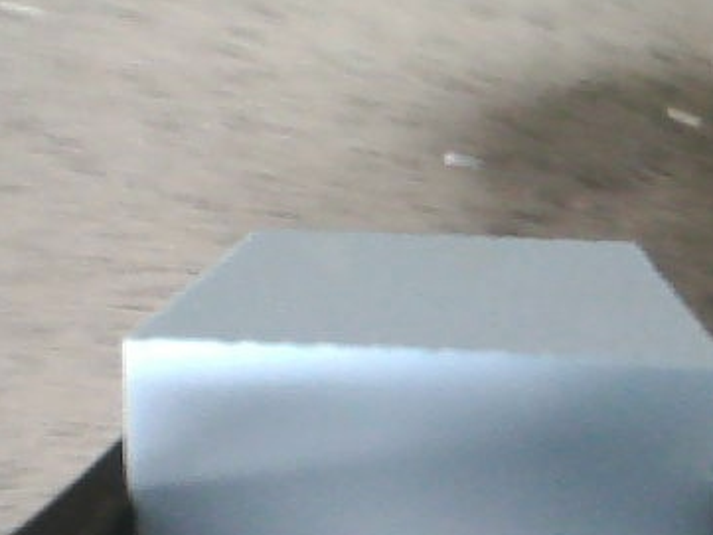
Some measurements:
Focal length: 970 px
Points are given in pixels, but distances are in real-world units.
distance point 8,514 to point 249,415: 6.4 in
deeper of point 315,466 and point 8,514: point 8,514
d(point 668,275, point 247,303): 4.6 in
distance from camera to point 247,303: 4.5 in
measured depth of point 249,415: 3.9 in
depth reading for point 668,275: 7.9 in
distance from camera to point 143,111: 8.9 in
